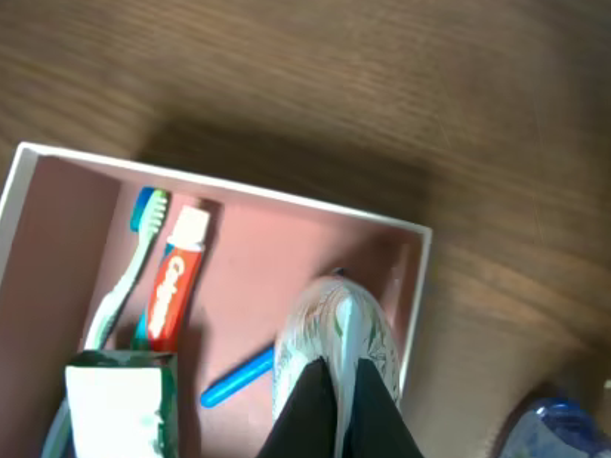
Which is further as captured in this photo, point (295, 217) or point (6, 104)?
point (6, 104)

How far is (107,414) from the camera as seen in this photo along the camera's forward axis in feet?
0.852

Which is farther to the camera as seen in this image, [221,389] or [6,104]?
[6,104]

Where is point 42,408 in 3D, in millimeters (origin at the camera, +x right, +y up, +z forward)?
(-150, -103, 286)

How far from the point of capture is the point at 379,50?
300 millimetres

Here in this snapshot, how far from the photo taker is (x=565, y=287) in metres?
0.272

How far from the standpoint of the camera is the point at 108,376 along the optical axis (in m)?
0.257

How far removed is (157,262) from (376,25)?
20.3 centimetres

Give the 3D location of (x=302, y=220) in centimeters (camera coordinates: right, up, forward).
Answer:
(-0.1, 0.5, 29.4)

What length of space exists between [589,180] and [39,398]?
1.125 feet

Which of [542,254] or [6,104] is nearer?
[542,254]

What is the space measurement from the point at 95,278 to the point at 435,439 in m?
0.226

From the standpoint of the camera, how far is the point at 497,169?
28.4cm

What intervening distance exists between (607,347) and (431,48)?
20.9cm

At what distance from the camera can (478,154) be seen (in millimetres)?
286

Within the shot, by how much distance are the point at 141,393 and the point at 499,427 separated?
20.0 centimetres

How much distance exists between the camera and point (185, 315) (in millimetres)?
298

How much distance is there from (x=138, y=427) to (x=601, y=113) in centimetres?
32.1

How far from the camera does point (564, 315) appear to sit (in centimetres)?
27.0

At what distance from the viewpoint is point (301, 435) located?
64 millimetres

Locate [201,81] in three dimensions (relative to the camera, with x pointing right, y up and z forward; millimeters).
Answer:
(-66, 95, 313)

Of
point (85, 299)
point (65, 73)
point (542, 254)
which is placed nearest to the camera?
point (542, 254)

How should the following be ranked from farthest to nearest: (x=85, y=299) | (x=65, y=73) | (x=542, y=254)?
(x=65, y=73) → (x=85, y=299) → (x=542, y=254)
